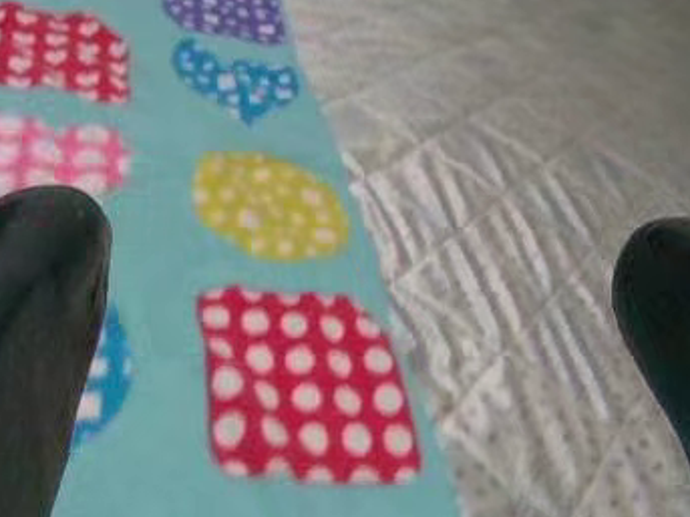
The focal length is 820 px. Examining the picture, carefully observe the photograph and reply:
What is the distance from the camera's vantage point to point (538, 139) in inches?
34.65

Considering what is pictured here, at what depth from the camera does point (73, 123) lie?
630 mm

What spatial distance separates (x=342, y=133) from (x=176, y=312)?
0.973 ft

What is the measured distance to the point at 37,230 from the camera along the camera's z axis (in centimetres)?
8.6

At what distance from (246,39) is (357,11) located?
20.3cm

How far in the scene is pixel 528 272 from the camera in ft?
2.283

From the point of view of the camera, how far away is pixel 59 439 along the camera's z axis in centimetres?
8.7

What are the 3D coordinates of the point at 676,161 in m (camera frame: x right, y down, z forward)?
(0.385, -0.113, 0.954)

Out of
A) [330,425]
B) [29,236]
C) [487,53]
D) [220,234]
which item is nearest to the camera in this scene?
[29,236]

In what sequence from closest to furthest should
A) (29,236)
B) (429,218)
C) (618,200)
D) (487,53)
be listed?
(29,236)
(429,218)
(618,200)
(487,53)

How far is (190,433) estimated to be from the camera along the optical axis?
0.467m

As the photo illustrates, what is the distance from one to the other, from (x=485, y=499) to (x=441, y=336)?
129 mm

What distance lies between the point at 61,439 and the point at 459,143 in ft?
2.480

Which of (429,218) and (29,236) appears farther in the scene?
(429,218)

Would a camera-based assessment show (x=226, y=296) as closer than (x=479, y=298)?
Yes

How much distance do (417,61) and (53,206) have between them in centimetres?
86.9

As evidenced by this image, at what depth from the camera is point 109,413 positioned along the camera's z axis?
1.501 ft

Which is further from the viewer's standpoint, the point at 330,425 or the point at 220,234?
the point at 220,234

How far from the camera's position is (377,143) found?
0.766 meters

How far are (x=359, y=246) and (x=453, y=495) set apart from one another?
0.700 feet

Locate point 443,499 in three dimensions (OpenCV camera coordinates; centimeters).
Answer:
(5.8, 14.2, 49.9)

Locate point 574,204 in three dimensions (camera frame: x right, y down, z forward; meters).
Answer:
(0.224, -0.054, 0.803)

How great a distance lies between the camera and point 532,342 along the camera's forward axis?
631 millimetres
